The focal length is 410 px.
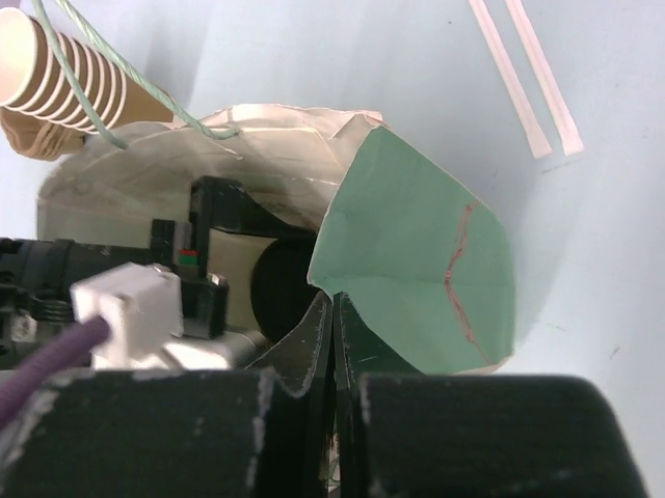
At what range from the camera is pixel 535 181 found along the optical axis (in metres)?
0.347

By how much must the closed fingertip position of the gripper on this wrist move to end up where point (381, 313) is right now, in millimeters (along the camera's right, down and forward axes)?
(20, 11, 15)

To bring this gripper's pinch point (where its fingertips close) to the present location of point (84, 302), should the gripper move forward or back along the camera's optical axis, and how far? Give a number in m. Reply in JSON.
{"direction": "back", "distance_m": 0.052}

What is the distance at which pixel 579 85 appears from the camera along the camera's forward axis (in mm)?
334

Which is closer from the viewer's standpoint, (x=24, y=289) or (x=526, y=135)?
(x=24, y=289)

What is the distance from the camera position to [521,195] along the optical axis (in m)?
0.351

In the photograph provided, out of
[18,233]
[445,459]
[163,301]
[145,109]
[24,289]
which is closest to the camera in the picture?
[445,459]

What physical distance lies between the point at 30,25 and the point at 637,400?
1.952 feet

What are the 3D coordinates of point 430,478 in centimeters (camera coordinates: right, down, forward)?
(0.7, 1.6, 2.8)

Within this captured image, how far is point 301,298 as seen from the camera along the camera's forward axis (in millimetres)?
273

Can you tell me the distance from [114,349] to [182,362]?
19 millimetres

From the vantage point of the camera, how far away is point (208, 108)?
496 millimetres

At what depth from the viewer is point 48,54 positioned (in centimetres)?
35.7

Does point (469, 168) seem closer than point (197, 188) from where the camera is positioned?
No

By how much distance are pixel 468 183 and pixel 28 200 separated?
680mm

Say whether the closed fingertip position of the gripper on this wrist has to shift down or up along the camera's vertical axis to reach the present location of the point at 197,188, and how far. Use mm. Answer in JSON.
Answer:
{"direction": "up", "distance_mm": 41}

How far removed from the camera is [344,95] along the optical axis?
0.422 metres

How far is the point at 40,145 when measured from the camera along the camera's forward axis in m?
0.528

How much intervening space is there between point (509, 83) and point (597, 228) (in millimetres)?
147

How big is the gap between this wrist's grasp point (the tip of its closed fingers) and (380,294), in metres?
0.029

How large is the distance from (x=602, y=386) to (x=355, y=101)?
344mm

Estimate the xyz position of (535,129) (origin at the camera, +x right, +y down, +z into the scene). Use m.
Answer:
(0.173, -0.100, 0.346)

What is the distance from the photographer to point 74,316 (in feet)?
0.532

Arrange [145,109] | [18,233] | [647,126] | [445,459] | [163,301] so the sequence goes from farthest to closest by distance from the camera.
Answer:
[18,233]
[145,109]
[647,126]
[163,301]
[445,459]

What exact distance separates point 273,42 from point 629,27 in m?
0.341

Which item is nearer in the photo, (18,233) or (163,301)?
(163,301)

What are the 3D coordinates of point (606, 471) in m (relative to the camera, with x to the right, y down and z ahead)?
(0.019, 0.016, 0.028)
